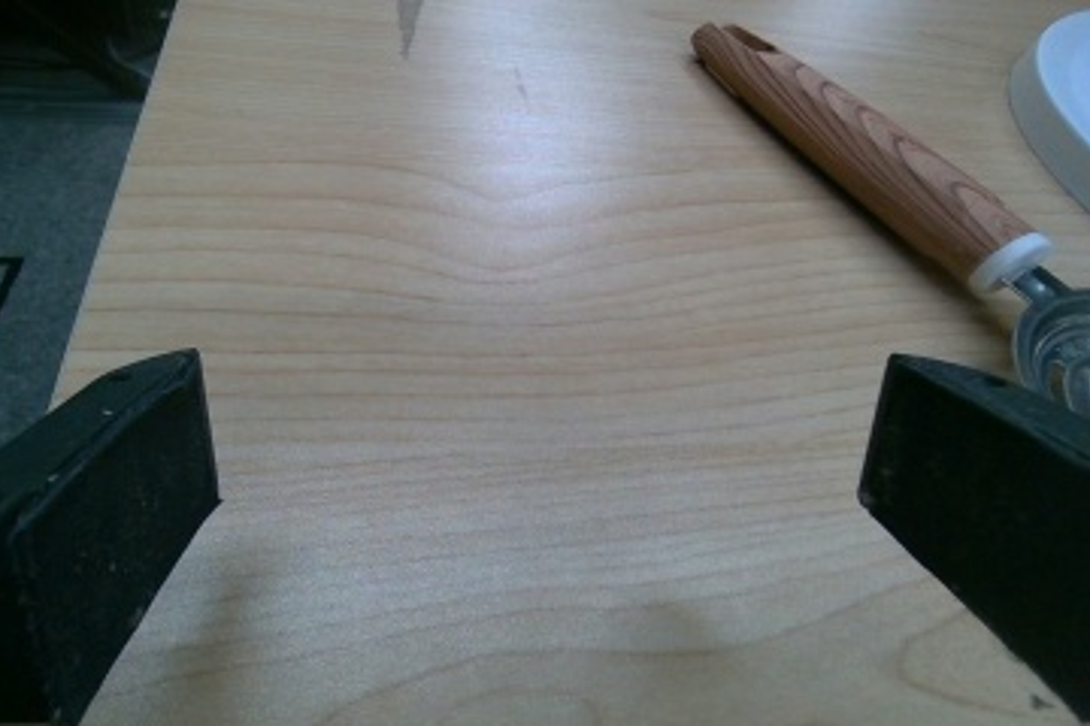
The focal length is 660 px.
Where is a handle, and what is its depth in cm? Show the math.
Position in the image: (952, 219)
Endpoints: (842, 182), (889, 120)
Size in the image = √((889 - 842)² + (182 - 120)²) = 78 px
Real size ≈ 2.0 cm
Distance from the camera = focal length × real size / size in the image = 660 × 2.0 / 78 = 16.9 cm
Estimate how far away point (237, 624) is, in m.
0.10
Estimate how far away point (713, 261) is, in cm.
16.3
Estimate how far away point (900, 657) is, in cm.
11.0
